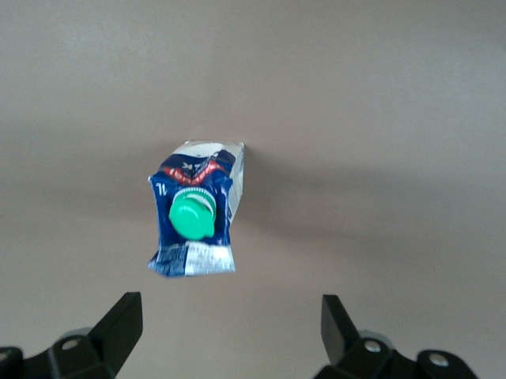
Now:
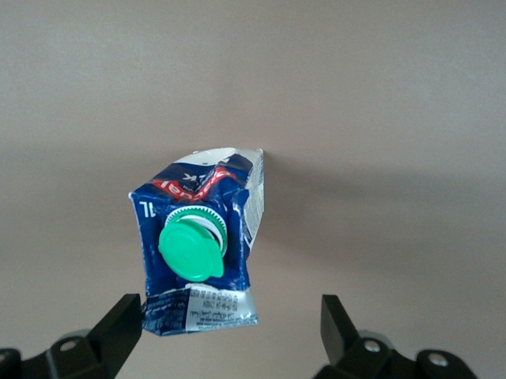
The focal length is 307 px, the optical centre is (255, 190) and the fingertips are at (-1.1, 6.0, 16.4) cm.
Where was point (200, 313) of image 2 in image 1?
[195, 262]
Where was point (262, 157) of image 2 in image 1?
[243, 150]
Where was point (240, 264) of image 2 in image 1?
[225, 230]
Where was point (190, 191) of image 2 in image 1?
[189, 177]
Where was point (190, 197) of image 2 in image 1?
[189, 182]
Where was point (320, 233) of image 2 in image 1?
[288, 214]
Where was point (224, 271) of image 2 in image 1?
[214, 232]
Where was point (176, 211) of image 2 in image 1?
[182, 191]
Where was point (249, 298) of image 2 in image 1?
[230, 252]
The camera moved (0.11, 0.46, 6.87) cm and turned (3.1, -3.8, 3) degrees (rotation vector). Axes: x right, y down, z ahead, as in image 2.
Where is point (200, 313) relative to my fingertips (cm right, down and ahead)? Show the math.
Match in image 1: (195, 262)
Lens distortion: small
Corrected for the turn = (195, 262) rotated by (-3.1, 3.8, -3) degrees = (219, 281)
Parallax in y = 281 - 313 = -32 px
Pixels from centre = 281 - 190 = 91 px
Depth = (focal length × move down - pixels from centre × move ahead) / parallax = (307 × 0.46 - 91 × 6.87) / (-32) = (141.22 - 625.17) / (-32) = -483.95 / (-32) = 15.1 cm
Right of the camera = (x - centre x) × depth / focal length = (200 - 255) × 15.1 / 307 = -2.7 cm
Down from the camera = (y - centre y) × depth / focal length = (313 - 190) × 15.1 / 307 = 6.0 cm
Offset = (right, down, depth) - fingertips = (-2.7, 6.0, 15.1) - (-1.1, 6.0, 16.4) = (-1.6, 0.0, -1.3) cm
If I closed now, would that point be between the fingertips? yes
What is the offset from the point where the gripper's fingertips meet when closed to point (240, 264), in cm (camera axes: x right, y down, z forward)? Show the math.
Match in image 1: (225, 230)
Lens distortion: small, but the parallax is too slight for a reliable depth
Estimated depth ≈ 14.8 cm
Right of the camera = (x - centre x) × depth / focal length = (240 - 255) × 14.8 / 307 = -0.7 cm
Down from the camera = (y - centre y) × depth / focal length = (264 - 190) × 14.8 / 307 = 3.6 cm
Offset = (right, down, depth) - fingertips = (-0.7, 3.6, 14.8) - (-1.1, 6.0, 16.4) = (0.4, -2.4, -1.6) cm
If I closed now, would that point be between the fingertips? no
